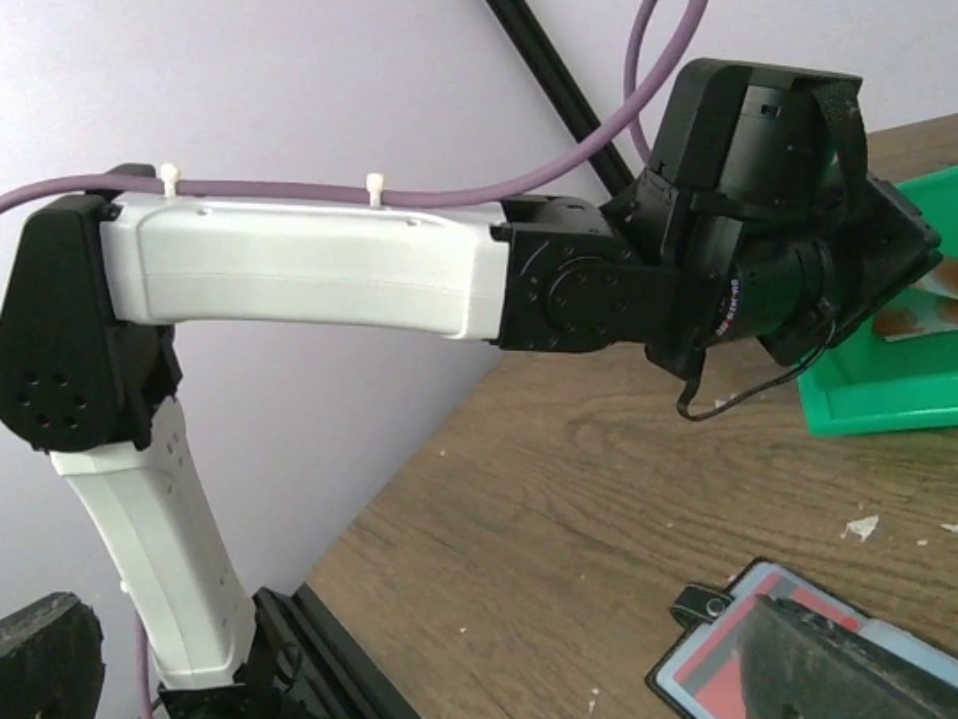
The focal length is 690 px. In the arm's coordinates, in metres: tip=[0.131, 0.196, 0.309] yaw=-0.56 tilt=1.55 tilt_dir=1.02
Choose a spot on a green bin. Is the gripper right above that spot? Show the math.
Green bin: at (870, 386)
Where the gripper would land: below the image
Offset right in the image ≈ 0.146 m
Offset up in the image ≈ 0.297 m
Image right, in the arm's axes = (cos(yaw), sin(yaw)) = (cos(-0.56), sin(-0.56)) = (0.847, -0.531)
Image up, in the arm's axes = (-sin(yaw), cos(yaw)) = (0.531, 0.847)
Move = offset right * image right + offset up * image up = 0.146 * (0.847, -0.531) + 0.297 * (0.531, 0.847) = (0.281, 0.174) m
Goal = tip + move = (0.131, 0.196) + (0.281, 0.174) = (0.412, 0.370) m
Length of the move = sqrt(0.281^2 + 0.174^2) = 0.331 m
Lined up (within 0.02 m)? 0.331 >= 0.02, so no
